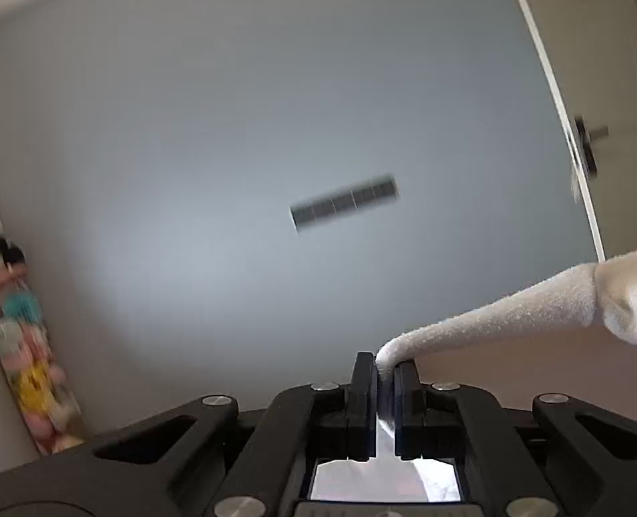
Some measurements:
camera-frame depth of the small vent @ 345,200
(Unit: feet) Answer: 6.6
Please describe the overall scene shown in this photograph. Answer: The photograph shows a tilted view of a room, with a black two-fingered gripper at the bottom holding a length of pale, soft fabric. A plain wall bearing a narrow, dark, segmented strip fills much of the background. A door is visible on the right, and a group of colourful, soft-looking items appears at the left edge.
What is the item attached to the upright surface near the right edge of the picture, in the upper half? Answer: It is a dark door handle.
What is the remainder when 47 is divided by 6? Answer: Five.
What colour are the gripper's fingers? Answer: Black.
